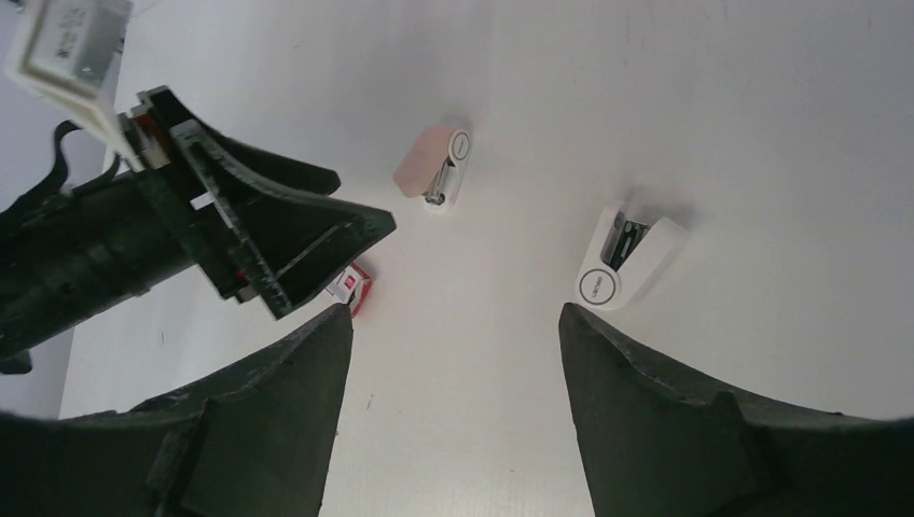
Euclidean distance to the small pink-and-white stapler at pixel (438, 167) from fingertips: 204 millimeters
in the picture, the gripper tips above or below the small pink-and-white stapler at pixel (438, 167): below
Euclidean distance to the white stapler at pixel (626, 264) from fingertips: 148 millimeters
